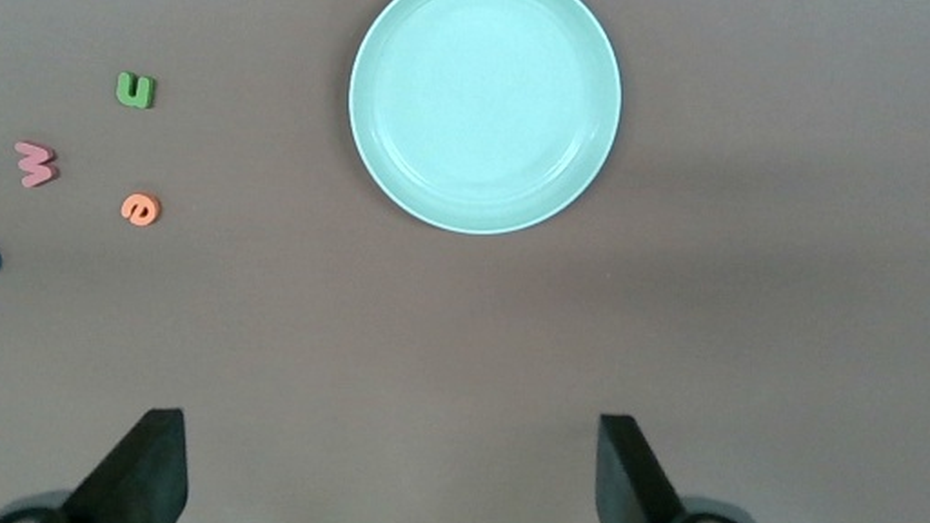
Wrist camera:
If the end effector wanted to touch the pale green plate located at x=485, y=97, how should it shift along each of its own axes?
right by 4.6 cm, up by 7.5 cm and forward by 38.1 cm
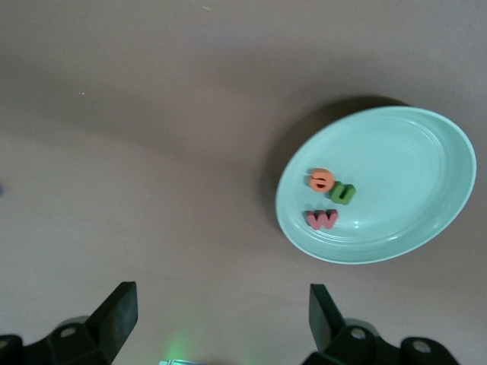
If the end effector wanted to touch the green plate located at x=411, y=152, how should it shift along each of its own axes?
right by 18.1 cm, up by 7.5 cm and forward by 14.1 cm
